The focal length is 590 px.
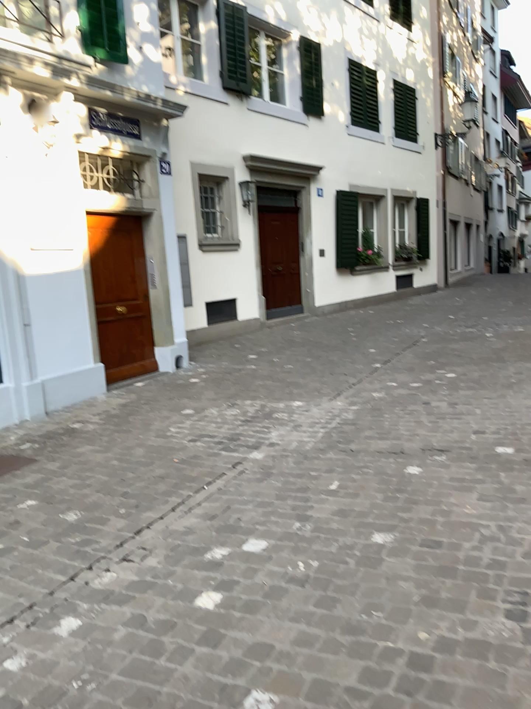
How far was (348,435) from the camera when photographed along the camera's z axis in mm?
4137

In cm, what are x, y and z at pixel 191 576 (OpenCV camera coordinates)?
(-31, 95, 245)

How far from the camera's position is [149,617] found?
218cm

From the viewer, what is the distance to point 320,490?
10.5ft

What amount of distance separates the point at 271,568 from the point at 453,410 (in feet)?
8.20

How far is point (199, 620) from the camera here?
2.13m

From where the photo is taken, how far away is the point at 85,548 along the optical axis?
9.12ft

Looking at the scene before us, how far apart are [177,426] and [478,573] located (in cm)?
281

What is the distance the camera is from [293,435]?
4246 mm

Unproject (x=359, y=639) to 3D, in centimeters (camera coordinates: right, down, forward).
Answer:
(31, 96, 194)

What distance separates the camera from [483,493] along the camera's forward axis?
2.94m

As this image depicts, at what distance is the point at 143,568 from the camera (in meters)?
2.56

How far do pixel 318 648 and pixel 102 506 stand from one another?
1.69m

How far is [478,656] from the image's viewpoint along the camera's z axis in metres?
1.80

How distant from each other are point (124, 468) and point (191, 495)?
700 mm

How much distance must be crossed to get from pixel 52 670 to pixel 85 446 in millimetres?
2424

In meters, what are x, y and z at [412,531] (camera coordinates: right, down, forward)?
(0.66, 0.82, 2.63)
